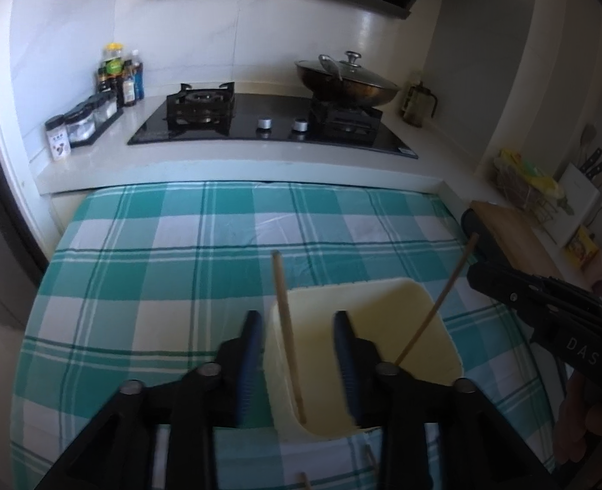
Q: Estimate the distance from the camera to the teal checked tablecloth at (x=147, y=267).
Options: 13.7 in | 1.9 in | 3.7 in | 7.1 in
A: 13.7 in
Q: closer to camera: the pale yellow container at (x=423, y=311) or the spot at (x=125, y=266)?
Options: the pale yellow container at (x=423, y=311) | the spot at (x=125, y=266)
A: the pale yellow container at (x=423, y=311)
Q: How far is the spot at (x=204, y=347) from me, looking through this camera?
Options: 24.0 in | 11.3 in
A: 11.3 in
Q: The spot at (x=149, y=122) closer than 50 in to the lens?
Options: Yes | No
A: Yes
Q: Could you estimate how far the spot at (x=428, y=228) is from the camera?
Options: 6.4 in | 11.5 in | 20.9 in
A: 20.9 in
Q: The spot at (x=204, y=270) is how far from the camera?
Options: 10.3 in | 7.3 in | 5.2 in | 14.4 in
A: 14.4 in
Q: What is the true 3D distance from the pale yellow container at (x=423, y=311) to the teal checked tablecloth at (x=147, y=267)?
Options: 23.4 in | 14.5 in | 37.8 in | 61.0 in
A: 14.5 in
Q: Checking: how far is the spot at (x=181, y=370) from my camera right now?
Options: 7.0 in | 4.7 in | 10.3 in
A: 10.3 in
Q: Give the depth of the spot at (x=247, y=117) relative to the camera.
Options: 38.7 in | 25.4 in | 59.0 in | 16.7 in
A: 25.4 in
